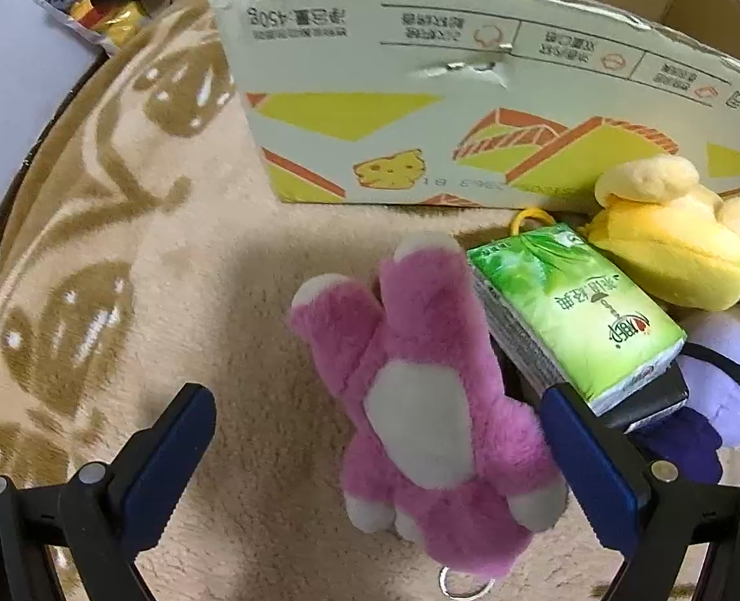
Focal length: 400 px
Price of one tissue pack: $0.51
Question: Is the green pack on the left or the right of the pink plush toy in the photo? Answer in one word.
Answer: Right

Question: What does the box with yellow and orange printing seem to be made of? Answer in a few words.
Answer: Printed cardboard

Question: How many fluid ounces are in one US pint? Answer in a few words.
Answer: 16 US fluid ounces

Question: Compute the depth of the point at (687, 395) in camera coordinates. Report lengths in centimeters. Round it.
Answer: 12 cm.

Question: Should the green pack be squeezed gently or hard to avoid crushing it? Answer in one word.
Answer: Gently

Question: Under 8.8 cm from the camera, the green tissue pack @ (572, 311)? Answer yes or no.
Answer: No.

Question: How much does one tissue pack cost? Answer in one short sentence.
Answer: One tissue pack costs $0.51.

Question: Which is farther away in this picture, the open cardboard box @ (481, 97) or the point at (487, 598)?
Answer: The point at (487, 598).

